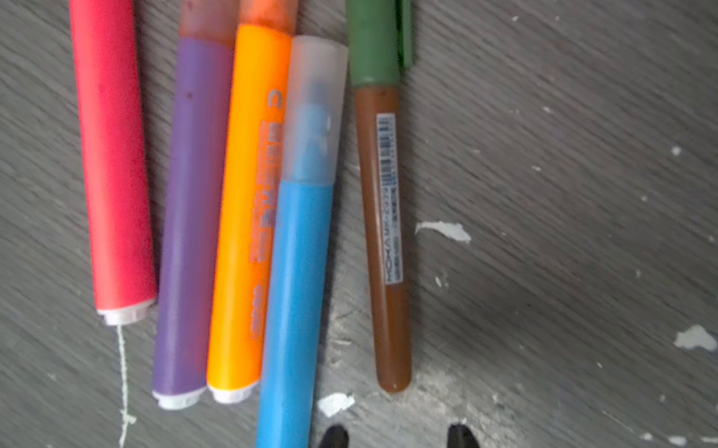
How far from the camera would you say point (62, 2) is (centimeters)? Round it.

14

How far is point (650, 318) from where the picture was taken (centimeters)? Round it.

12

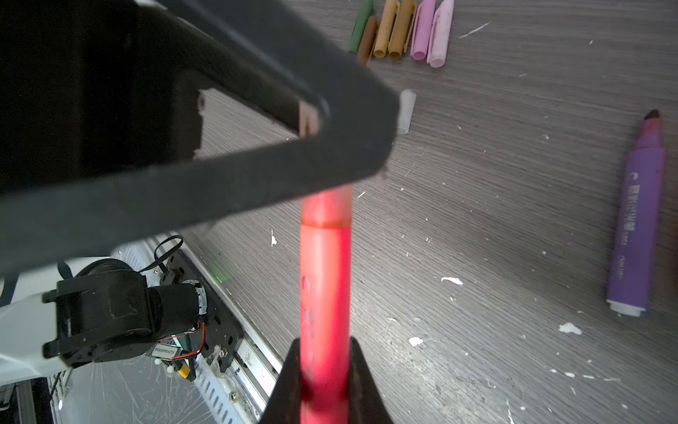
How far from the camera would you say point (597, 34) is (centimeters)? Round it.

18

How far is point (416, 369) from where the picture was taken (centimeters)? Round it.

21

